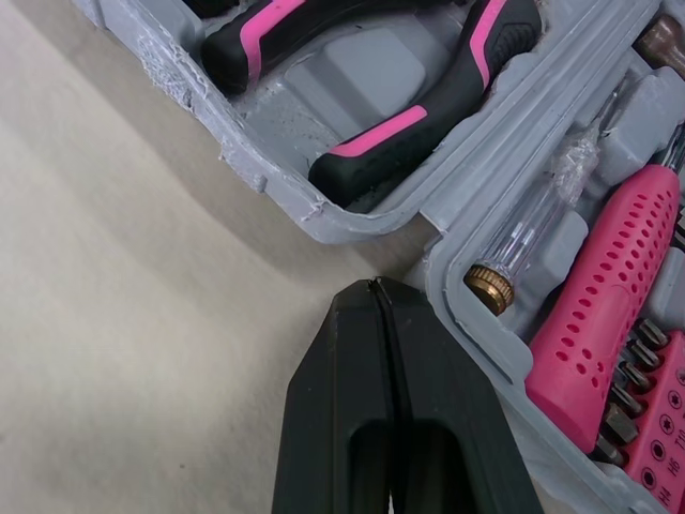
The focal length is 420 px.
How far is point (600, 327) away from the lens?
0.340ft

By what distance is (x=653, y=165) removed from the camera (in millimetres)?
136

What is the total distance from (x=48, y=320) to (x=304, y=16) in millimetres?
87

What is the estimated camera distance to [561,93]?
0.117 m

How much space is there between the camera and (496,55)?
0.112 meters

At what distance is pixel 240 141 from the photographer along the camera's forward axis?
79 mm

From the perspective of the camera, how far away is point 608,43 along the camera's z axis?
134mm

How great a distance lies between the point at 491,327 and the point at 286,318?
46mm

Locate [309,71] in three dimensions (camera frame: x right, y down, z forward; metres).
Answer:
(-0.008, -0.049, 0.110)

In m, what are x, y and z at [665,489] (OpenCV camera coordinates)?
(0.076, 0.055, 0.097)

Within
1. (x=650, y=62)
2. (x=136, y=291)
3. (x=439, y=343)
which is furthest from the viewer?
(x=650, y=62)

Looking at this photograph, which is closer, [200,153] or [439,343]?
[439,343]

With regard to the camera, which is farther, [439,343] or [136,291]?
[136,291]

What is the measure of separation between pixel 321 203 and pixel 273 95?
41 millimetres

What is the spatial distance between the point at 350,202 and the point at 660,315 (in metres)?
0.103

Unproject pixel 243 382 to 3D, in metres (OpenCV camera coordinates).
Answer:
(-0.021, 0.027, 0.092)

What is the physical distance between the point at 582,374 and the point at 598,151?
0.238 ft

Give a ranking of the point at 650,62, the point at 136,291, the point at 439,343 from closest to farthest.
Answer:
the point at 439,343, the point at 136,291, the point at 650,62

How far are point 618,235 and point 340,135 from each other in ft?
0.276

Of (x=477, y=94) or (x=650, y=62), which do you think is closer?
(x=477, y=94)

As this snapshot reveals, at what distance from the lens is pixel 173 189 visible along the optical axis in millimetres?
99

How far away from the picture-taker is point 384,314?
80 mm

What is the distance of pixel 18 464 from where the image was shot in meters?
0.076
